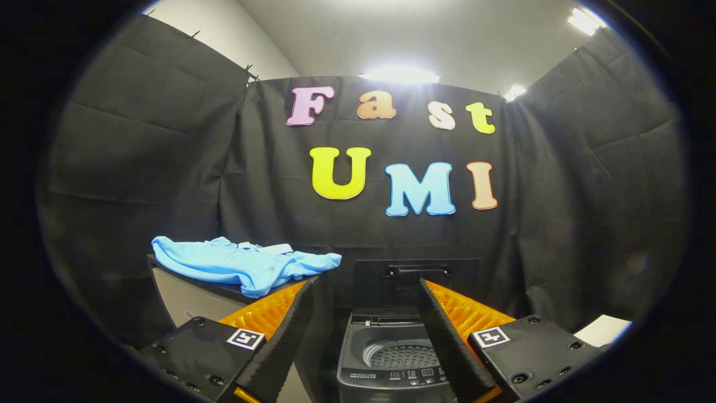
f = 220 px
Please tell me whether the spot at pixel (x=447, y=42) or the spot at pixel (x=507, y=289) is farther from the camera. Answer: spot at pixel (x=447, y=42)
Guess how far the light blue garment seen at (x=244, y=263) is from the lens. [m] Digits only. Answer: 0.336
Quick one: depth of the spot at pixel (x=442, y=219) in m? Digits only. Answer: 1.030
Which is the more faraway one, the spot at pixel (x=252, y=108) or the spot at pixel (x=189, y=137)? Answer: spot at pixel (x=252, y=108)
